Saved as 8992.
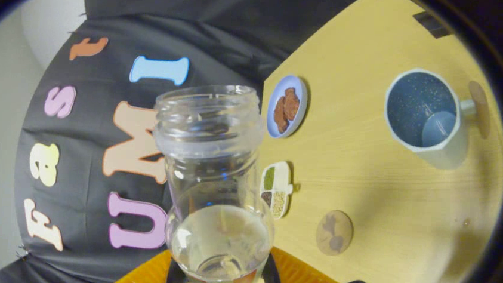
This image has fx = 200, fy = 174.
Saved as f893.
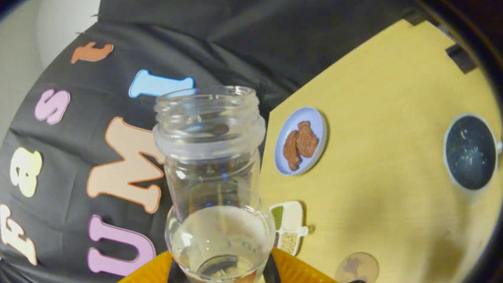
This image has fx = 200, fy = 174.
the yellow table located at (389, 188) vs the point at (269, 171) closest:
the yellow table located at (389, 188)
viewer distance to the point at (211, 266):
7.8 centimetres
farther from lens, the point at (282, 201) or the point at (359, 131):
the point at (282, 201)
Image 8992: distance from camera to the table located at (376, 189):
22.6 centimetres
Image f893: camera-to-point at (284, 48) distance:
97.4 centimetres
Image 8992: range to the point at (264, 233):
9.1 centimetres
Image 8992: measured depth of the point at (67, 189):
55.9 centimetres
